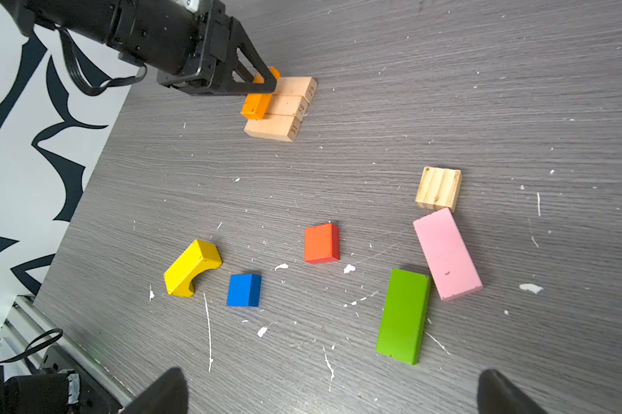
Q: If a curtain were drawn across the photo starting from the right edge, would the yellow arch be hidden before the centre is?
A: no
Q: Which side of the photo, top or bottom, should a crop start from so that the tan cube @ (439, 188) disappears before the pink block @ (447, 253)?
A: top
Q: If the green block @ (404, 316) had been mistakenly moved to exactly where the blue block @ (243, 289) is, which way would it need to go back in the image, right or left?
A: right
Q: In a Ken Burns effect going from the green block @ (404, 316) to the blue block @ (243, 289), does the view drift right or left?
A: left
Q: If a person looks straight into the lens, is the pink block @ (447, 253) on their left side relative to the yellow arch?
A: yes
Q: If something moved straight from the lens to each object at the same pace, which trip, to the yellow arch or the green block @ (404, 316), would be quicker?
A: the green block
